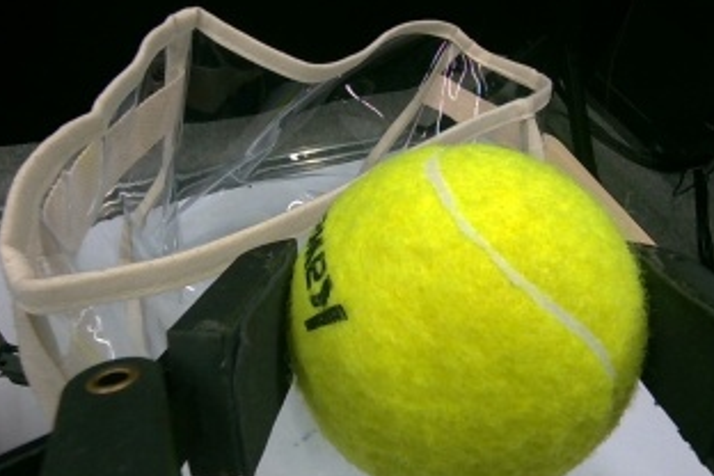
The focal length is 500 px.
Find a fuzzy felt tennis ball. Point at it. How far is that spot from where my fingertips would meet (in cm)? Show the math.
Where the fingertips would meet: pixel (457, 273), depth ≈ 11.2 cm
Fuzzy felt tennis ball: pixel (472, 323), depth ≈ 7.0 cm
Forward = object depth − fingertip depth = 7.0 − 11.2 = -4.2 cm
Right of the fingertips ≈ -0.1 cm
Down from the fingertips ≈ 0.5 cm
Straight-line distance = √(forward² + right² + down²) = √((-4.2)² + (-0.1)² + 0.5²) = 4.2 cm
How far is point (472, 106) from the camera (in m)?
0.374
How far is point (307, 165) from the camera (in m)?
0.436
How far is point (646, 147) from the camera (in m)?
1.569
